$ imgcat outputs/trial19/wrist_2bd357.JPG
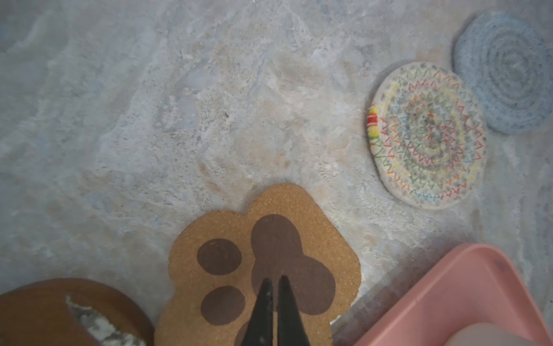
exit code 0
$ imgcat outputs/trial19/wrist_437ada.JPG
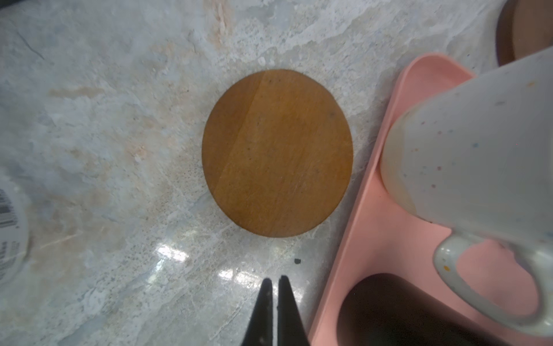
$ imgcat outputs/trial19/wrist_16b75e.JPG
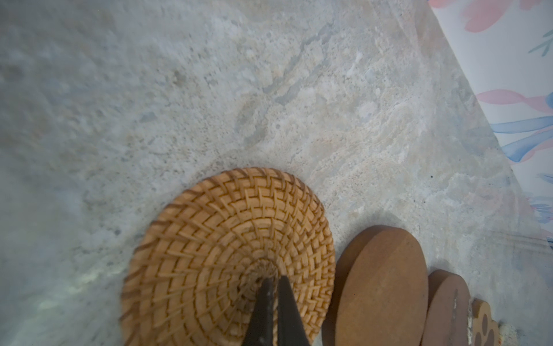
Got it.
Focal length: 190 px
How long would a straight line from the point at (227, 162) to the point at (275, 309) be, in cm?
My estimate is 6.5cm.
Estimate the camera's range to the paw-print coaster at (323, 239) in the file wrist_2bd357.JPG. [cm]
Depth: 12.1cm.
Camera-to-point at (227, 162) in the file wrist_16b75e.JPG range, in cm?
The camera is 9.0cm from the point at (227, 162) in the file wrist_16b75e.JPG.
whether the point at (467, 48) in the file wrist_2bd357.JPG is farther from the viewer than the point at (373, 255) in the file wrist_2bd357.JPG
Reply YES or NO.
YES
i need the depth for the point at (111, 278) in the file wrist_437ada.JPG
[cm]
I'd estimate 12.9cm.
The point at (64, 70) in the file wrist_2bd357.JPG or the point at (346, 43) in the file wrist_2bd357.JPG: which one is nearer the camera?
The point at (64, 70) in the file wrist_2bd357.JPG is nearer.
